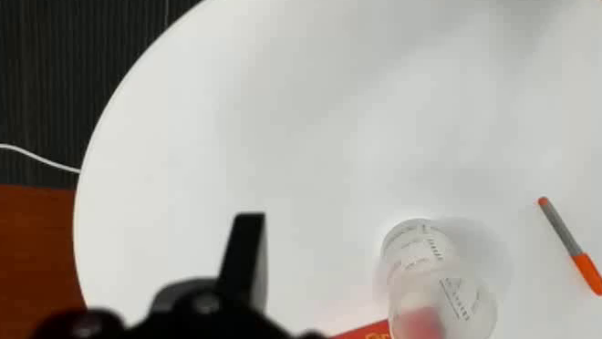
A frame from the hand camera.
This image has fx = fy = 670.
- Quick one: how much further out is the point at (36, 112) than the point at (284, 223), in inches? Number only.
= 27.9
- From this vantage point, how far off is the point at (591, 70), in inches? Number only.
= 23.4
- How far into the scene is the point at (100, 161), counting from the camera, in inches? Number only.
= 23.2
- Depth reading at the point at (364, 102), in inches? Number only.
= 23.1
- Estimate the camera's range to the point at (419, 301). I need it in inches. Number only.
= 24.6
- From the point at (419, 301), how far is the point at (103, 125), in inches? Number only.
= 12.8
